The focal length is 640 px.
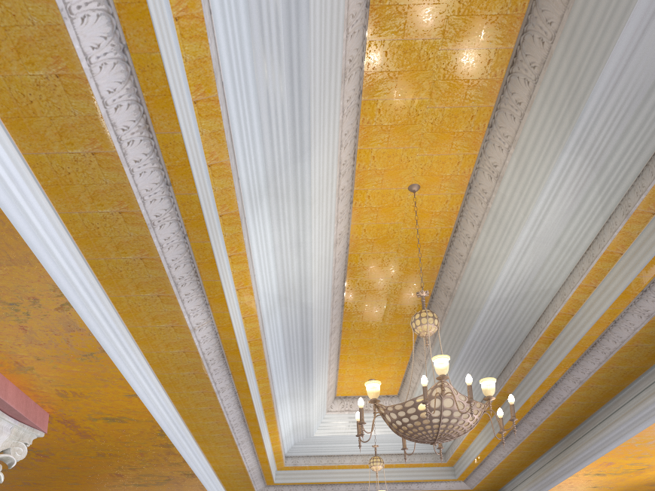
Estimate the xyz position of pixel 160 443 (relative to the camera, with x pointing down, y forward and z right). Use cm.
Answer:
(165, 528, -143)

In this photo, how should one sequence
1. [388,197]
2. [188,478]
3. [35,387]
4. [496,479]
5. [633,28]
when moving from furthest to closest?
[496,479] → [188,478] → [388,197] → [35,387] → [633,28]

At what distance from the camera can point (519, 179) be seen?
4.81 meters

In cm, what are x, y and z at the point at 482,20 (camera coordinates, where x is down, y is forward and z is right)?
(-122, 420, 88)

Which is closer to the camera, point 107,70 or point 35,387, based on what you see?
point 107,70

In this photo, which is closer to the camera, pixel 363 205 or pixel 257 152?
pixel 257 152

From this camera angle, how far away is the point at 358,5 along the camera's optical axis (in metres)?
3.97

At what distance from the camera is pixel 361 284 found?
21.5 feet

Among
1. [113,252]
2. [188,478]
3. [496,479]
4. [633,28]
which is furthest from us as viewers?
[496,479]

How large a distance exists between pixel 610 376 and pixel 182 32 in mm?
4604

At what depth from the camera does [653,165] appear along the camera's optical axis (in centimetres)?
410

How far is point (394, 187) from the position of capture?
5.35 m

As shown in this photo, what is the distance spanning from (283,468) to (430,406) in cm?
589

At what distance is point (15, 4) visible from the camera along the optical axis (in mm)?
2607

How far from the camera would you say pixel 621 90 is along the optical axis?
397cm

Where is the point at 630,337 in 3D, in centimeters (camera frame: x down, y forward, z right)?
(71, 511, 237)

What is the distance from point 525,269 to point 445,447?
470 centimetres

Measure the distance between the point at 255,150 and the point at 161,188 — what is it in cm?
76

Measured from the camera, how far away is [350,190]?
5.31 m

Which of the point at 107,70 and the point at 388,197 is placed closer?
the point at 107,70

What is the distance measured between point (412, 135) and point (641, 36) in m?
1.59

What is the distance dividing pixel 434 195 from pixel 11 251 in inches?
135

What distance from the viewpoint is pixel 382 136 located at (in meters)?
4.91
